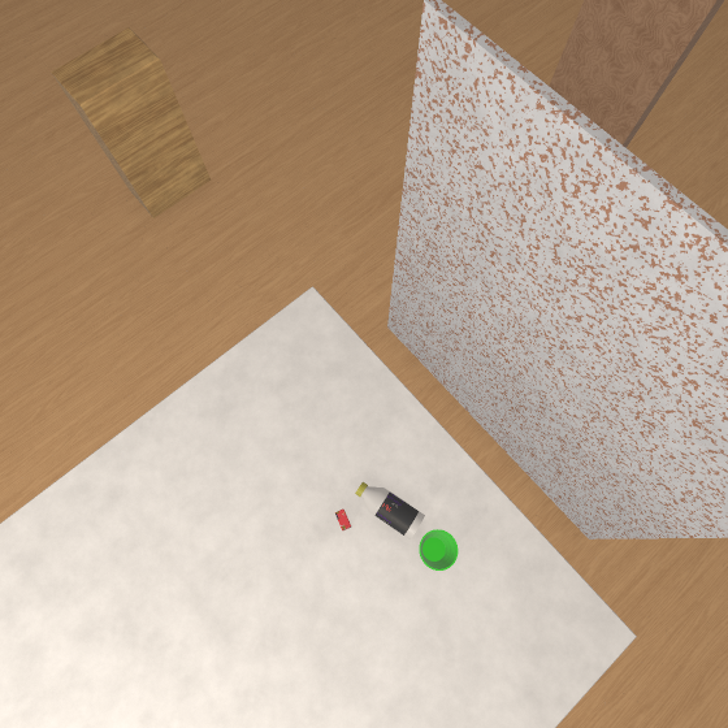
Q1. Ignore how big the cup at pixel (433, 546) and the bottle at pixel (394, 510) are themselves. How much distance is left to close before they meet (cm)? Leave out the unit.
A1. 1.8

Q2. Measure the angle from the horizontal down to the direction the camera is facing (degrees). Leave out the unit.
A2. 71

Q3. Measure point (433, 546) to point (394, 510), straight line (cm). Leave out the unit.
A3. 12.2

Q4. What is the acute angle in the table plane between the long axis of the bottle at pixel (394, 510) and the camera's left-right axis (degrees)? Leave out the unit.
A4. 34

